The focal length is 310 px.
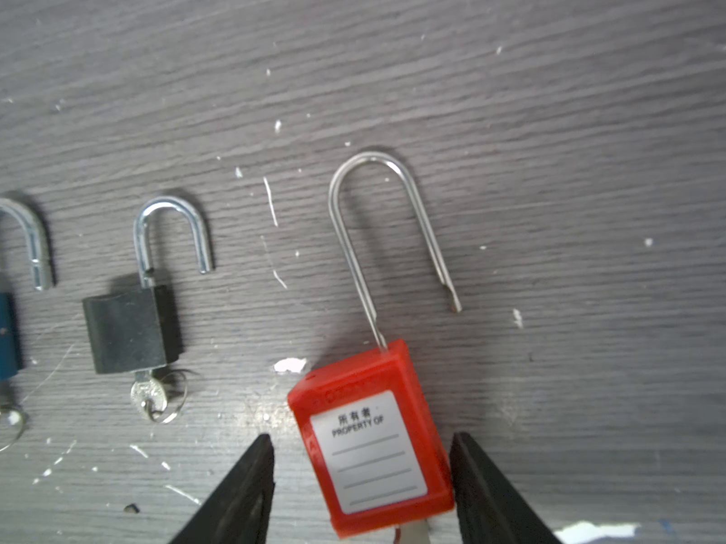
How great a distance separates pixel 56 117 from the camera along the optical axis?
0.124m

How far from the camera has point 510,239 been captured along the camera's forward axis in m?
0.098

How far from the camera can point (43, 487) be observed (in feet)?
0.458

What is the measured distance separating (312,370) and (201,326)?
48mm

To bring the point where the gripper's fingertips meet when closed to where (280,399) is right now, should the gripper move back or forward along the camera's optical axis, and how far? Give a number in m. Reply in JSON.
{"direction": "forward", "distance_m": 0.022}

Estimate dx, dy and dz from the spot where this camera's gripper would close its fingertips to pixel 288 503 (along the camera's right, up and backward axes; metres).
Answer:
(-0.028, -0.033, -0.024)

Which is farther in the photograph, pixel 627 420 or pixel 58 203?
pixel 58 203

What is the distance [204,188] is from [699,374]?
0.173 m

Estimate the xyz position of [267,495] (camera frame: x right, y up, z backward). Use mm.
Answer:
(-22, -47, -68)

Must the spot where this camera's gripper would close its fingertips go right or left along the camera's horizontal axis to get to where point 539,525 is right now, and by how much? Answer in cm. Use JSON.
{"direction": "right", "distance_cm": 3.5}

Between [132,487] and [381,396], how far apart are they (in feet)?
0.413

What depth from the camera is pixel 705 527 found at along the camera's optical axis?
94 mm

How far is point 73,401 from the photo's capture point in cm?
13.3

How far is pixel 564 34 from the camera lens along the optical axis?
0.092m

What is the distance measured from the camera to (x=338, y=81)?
0.104m

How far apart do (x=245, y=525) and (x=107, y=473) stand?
4.70 inches

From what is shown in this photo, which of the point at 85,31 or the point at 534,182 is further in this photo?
the point at 85,31

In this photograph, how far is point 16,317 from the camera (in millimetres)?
134

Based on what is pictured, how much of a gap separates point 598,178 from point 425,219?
5.3 cm

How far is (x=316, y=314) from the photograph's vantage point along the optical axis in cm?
11.1

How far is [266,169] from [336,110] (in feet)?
0.103

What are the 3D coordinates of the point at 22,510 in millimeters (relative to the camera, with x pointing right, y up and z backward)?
(-161, -106, -143)

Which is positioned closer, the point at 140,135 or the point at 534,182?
the point at 534,182

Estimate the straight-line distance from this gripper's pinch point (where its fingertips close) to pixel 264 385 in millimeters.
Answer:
45

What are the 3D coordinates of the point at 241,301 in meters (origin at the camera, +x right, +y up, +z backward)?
(-0.046, -0.010, -0.116)
